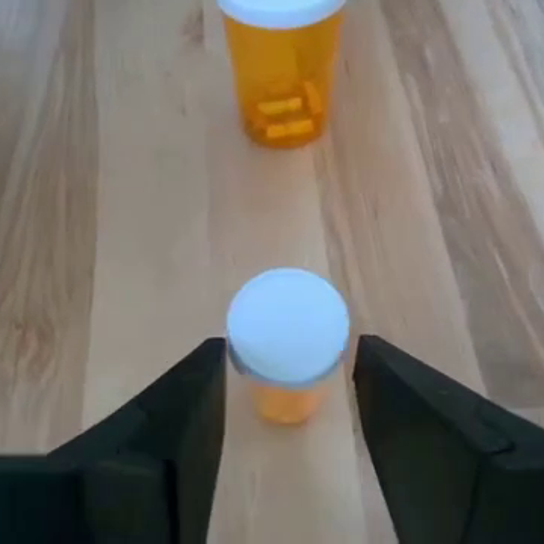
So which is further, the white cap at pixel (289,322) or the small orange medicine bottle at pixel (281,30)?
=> The small orange medicine bottle.
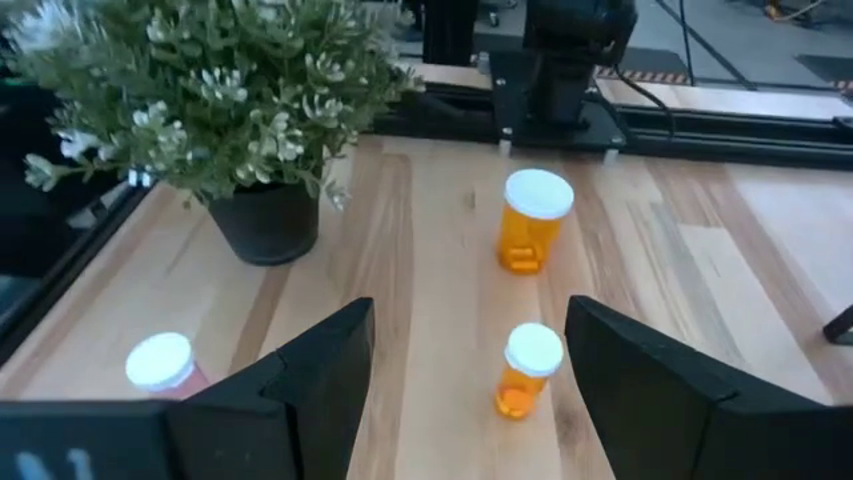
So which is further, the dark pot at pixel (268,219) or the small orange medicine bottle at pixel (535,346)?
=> The dark pot.
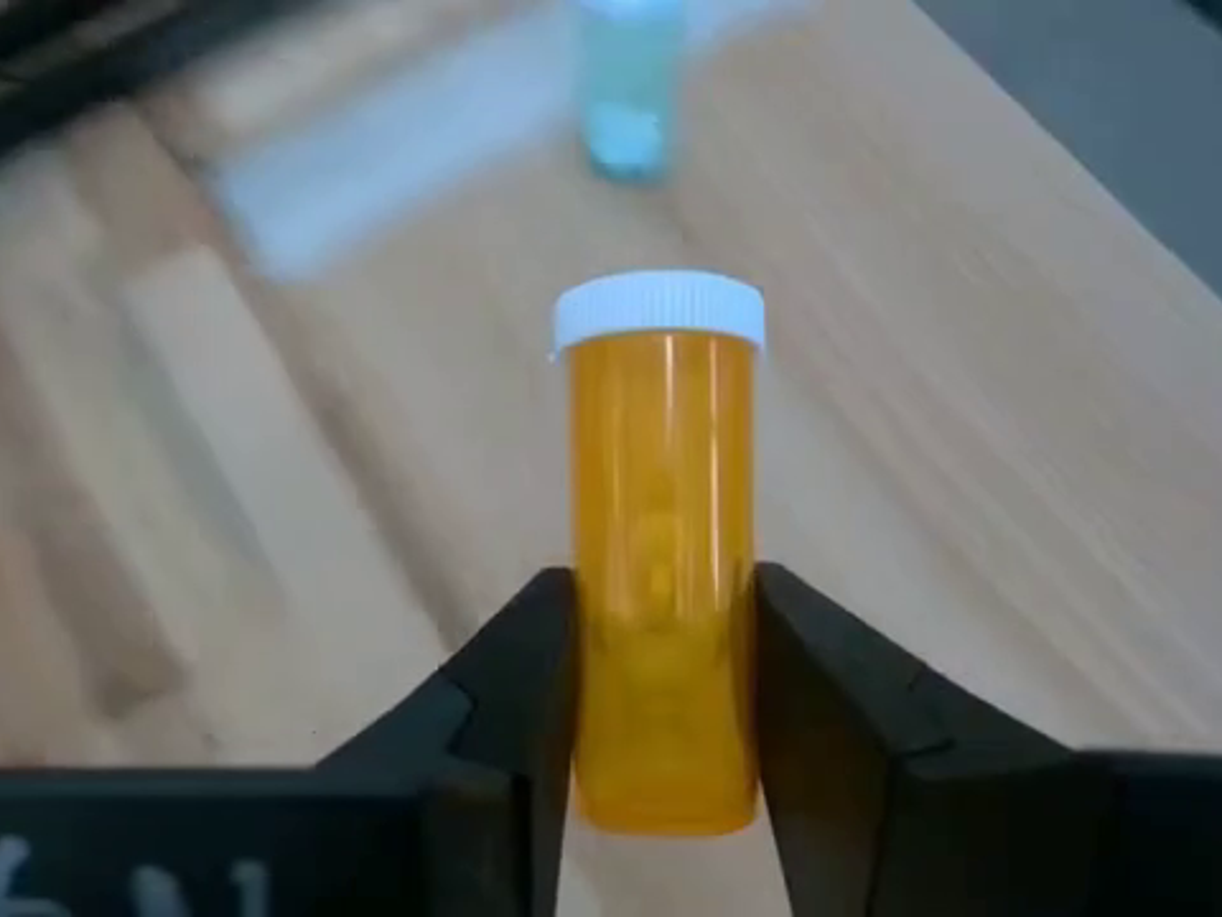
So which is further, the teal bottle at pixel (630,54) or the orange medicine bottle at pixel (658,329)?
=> The teal bottle.
